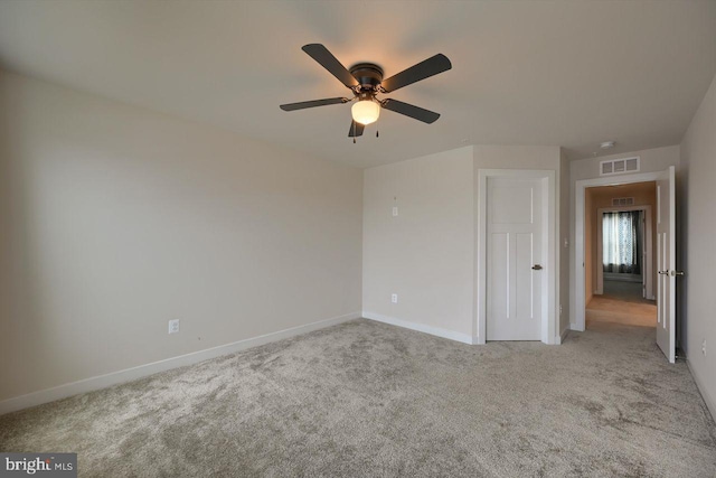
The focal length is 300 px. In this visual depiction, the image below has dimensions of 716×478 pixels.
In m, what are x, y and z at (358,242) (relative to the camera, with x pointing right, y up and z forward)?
(0.01, -0.05, 4.67)

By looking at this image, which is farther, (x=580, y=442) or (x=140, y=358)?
(x=140, y=358)

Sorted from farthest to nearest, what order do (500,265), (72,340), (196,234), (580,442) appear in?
(500,265), (196,234), (72,340), (580,442)

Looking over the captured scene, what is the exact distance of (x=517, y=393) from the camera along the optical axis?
2371mm

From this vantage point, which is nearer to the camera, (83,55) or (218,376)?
(83,55)

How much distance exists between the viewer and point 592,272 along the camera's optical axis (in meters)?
6.45

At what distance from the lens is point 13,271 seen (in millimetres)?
2072

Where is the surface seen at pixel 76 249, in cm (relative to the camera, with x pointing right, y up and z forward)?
(-220, -8, 230)

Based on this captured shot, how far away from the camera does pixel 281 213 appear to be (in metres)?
3.64

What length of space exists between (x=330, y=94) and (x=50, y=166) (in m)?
2.16

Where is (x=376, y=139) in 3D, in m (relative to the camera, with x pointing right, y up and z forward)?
(0.21, 1.11, 3.29)

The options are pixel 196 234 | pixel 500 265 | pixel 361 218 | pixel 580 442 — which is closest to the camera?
pixel 580 442

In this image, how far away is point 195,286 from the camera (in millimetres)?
2945

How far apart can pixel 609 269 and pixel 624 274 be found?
0.41 m

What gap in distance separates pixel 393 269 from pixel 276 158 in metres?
2.21

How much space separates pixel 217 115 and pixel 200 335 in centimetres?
214

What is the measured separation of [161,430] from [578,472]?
2.46 metres

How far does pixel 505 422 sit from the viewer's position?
2.00 m

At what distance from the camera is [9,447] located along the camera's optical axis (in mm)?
1729

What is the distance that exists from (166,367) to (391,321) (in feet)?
9.09

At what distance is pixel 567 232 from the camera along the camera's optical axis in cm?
396

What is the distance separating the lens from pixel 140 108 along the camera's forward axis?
2.59 metres

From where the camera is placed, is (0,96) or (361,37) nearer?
(361,37)
